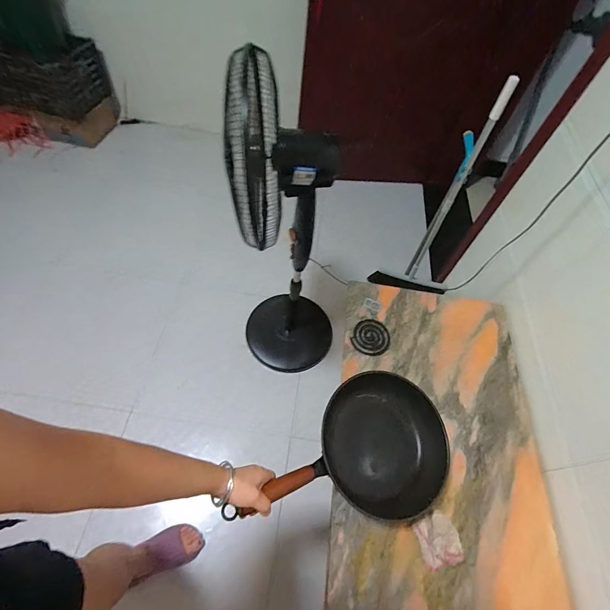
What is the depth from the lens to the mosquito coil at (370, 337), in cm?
98.9
